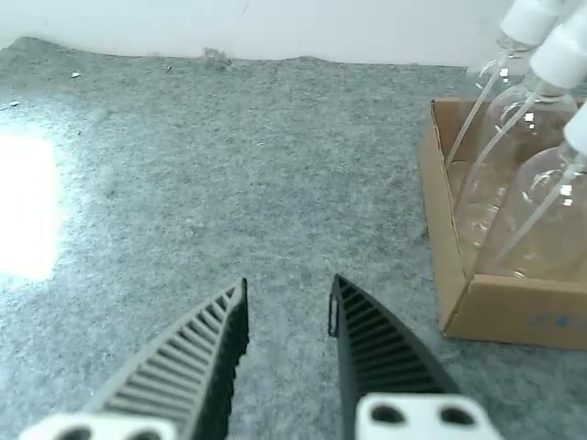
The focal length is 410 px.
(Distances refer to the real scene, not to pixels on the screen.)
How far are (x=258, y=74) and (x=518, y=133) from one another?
1.020ft

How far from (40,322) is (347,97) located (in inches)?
12.68

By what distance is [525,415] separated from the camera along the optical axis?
7.89 inches

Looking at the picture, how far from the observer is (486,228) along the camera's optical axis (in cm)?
27.5

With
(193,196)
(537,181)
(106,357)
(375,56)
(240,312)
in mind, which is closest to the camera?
(240,312)

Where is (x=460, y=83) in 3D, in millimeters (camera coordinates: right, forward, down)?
(170, 419, -140)

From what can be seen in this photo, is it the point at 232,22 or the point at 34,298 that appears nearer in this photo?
the point at 34,298

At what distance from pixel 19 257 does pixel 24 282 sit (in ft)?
0.091

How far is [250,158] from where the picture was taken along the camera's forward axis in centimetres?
35.6

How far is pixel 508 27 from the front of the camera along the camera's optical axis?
21.8 centimetres

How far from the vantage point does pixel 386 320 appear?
0.349ft

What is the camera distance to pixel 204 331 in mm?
102

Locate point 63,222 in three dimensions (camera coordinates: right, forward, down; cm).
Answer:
(-17.4, 31.7, 0.0)

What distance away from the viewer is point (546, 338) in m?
0.214

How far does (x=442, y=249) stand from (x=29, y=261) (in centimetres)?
27.6

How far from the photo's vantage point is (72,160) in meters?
0.374

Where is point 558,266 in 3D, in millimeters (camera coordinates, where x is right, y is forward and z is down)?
(124, 194, 21)

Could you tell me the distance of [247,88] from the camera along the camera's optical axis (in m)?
0.440

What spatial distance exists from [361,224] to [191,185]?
142 mm

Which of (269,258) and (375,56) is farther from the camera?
(375,56)

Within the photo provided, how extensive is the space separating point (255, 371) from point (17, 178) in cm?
28.6

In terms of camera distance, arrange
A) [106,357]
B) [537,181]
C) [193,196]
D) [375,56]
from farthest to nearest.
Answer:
[375,56], [193,196], [106,357], [537,181]

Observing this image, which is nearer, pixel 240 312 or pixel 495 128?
pixel 240 312
